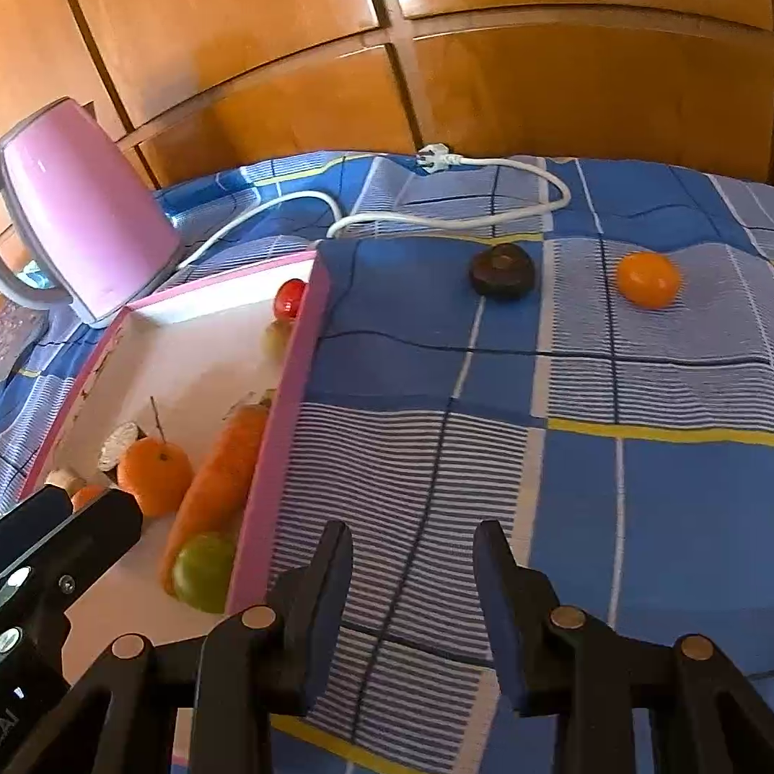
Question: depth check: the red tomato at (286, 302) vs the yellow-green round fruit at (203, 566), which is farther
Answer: Looks like the red tomato.

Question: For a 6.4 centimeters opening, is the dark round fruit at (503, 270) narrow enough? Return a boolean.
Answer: true

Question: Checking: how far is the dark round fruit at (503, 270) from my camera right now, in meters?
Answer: About 0.244 meters.

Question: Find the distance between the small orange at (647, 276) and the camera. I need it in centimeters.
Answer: Somewhere near 21.3 centimeters.

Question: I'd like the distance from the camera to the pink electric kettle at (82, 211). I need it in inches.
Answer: About 11.5 inches from the camera.

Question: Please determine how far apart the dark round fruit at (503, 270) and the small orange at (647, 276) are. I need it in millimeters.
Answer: Somewhere around 84 millimeters.

